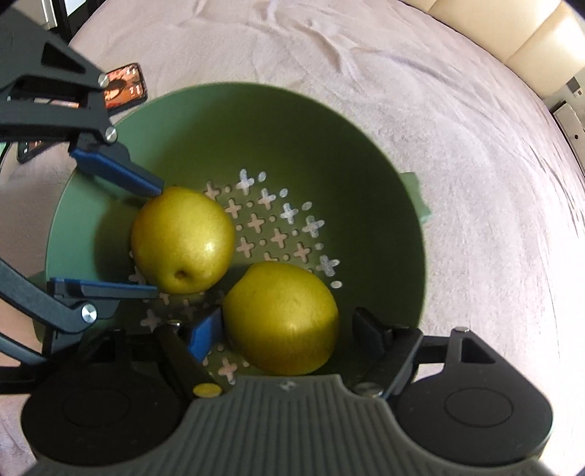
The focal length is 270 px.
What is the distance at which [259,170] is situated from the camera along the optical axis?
0.199m

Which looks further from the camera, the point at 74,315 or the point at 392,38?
the point at 392,38

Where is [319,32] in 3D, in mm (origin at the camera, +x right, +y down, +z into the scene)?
(46, -326, 320)

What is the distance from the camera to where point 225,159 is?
18.6 centimetres

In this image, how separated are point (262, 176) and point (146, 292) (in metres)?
0.123

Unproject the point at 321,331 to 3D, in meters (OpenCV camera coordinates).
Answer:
(0.015, 0.038, 0.118)

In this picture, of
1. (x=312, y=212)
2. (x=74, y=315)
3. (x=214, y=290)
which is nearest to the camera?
(x=74, y=315)

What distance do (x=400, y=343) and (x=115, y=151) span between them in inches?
5.38

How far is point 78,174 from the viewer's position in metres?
0.104

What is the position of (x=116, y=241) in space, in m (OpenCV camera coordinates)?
(-0.111, -0.004, 0.150)

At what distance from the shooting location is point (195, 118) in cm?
14.7

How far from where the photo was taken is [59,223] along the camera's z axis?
3.87 inches

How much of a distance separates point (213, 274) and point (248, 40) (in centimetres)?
30.6

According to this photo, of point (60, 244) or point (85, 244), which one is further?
point (85, 244)

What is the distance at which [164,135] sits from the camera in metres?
0.145

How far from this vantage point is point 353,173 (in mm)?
165

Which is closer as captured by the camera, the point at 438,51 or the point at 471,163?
the point at 471,163

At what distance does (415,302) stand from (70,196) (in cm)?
18.8

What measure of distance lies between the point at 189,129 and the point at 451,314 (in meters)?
0.268

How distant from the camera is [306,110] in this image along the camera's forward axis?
0.490ft

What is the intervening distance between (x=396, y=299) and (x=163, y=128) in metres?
0.168

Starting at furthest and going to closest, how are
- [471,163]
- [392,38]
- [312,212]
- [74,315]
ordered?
[392,38] > [471,163] > [312,212] > [74,315]

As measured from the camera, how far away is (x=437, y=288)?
9.01 inches
